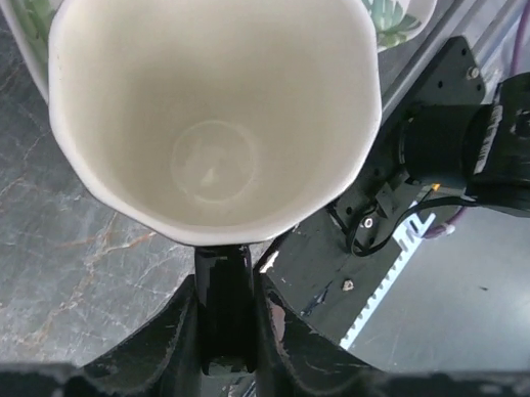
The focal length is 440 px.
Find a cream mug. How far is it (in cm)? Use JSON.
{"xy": [216, 90], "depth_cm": 13.0}
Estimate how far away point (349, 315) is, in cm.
37.7
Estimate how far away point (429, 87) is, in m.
0.366
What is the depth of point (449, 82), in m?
0.379
